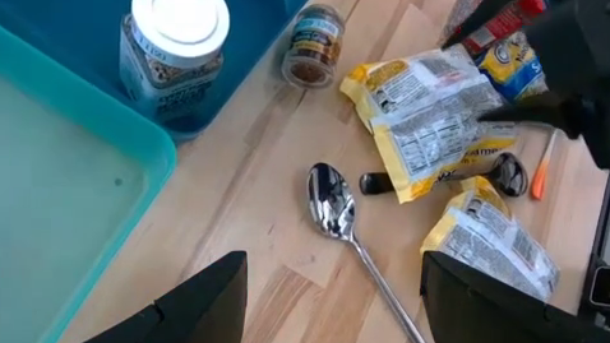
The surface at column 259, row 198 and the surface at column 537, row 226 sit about 29.8 centimeters from each other.
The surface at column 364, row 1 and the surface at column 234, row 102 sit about 16.7 centimeters from each other.
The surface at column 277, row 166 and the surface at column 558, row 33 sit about 19.5 centimeters from each other.
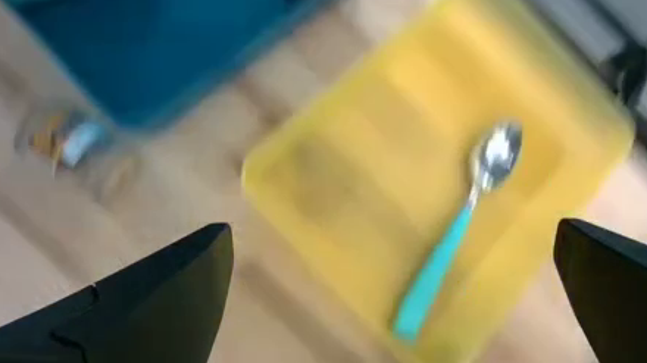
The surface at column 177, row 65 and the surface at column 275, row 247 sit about 15.1 centimeters from each other.
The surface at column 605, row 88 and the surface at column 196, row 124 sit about 35.8 centimeters from each other.
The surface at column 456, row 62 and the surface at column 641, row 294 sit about 35.3 centimeters from each other.
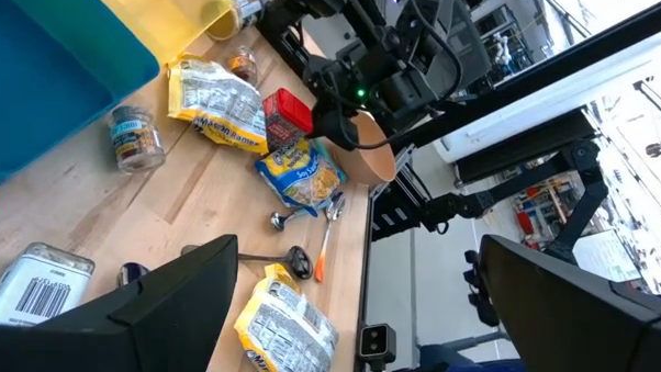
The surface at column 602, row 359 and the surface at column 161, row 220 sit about 35.9 centimeters from each other.
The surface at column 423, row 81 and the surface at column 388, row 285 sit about 192.0 centimeters from each other.
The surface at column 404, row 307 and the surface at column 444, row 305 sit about 62.4 centimeters from each other.
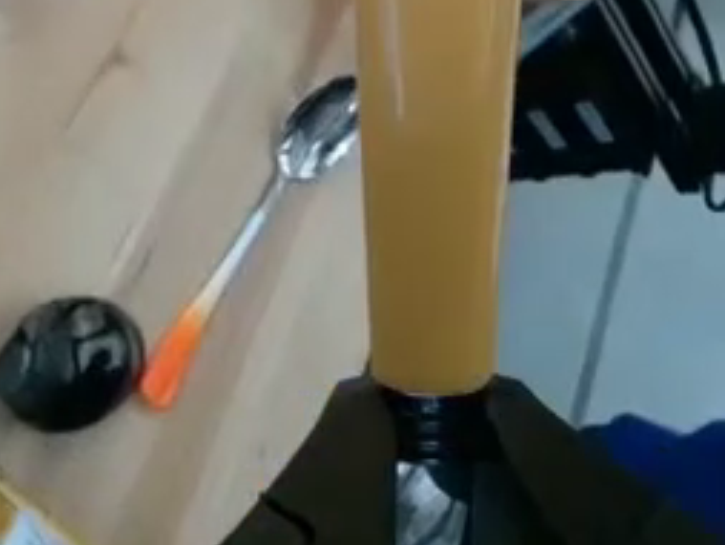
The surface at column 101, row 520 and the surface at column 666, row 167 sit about 53.4 centimeters from each other.
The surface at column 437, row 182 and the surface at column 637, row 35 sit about 61.3 centimeters from each other.
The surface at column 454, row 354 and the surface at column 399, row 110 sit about 2.6 centimeters from each other.
